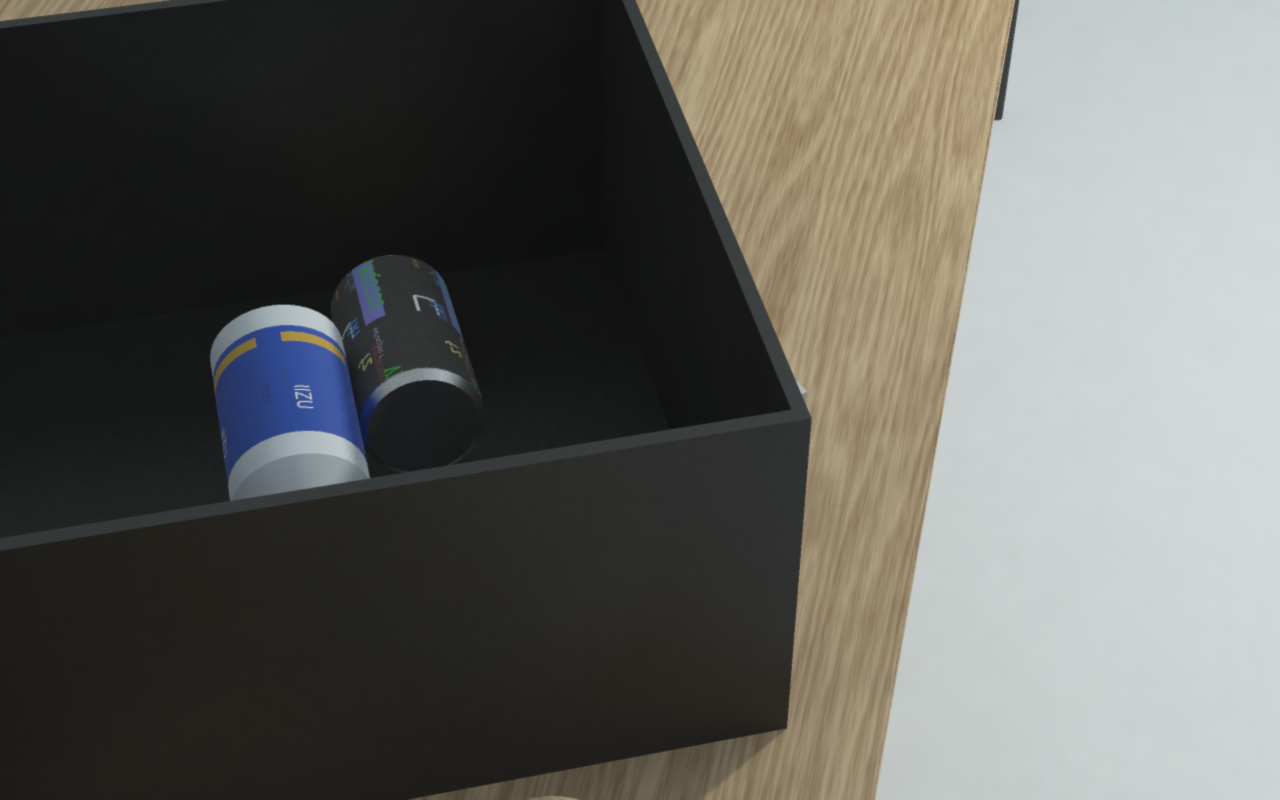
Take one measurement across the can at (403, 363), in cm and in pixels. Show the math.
True size ≈ 6.2 cm
Edges: (350, 377), (465, 348)
Size in pixels = √((465 − 350)² + (377 − 348)²) = 119 px
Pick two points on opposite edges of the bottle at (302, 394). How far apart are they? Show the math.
True size ≈ 6.8 cm
Edges: (217, 408), (351, 387)
Size in pixels = √((351 − 217)² + (408 − 387)²) = 136 px
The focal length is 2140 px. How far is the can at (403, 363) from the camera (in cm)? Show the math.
Depth = focal length × true size / size in pixels = 2140 × 6.2 / 119 = 111.5 cm
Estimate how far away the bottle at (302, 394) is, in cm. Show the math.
Depth = focal length × true size / size in pixels = 2140 × 6.8 / 136 = 107.0 cm
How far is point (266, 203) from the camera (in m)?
1.28
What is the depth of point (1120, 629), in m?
2.16
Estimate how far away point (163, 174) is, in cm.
125.1
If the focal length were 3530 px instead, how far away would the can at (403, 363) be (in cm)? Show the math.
Depth = focal length × true size / size in pixels = 3530 × 6.2 / 119 = 183.9 cm
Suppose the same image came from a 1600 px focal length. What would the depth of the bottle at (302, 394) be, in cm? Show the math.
Depth = focal length × true size / size in pixels = 1600 × 6.8 / 136 = 80.0 cm
